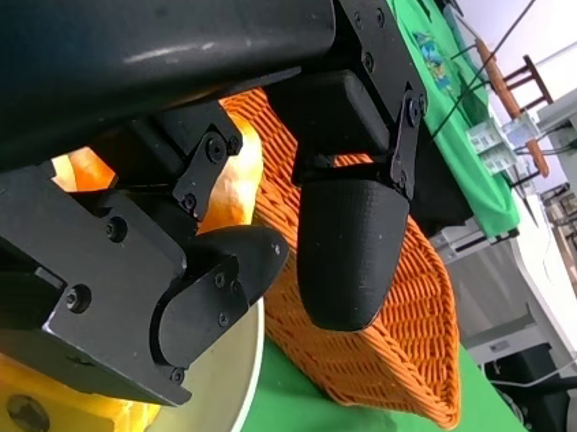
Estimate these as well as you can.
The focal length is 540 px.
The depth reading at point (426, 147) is 96.5 cm.
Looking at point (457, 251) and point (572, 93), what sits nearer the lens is point (457, 251).
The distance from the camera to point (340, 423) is 41.4 cm.
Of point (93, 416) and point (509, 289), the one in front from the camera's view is point (93, 416).
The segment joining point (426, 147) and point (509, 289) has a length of 53.6 cm.
